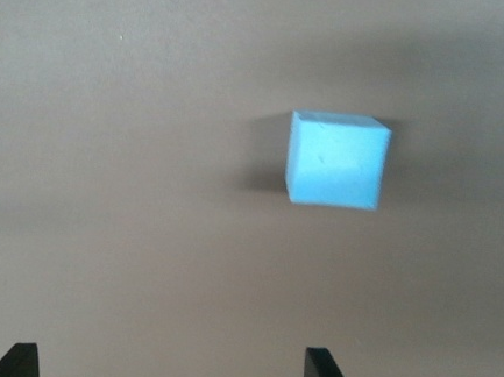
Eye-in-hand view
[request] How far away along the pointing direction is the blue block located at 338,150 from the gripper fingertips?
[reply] The blue block located at 338,150: 154 millimetres.
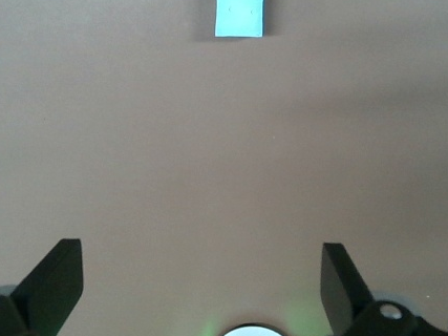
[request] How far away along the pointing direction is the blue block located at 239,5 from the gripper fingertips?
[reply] The blue block located at 239,5: 363 millimetres.
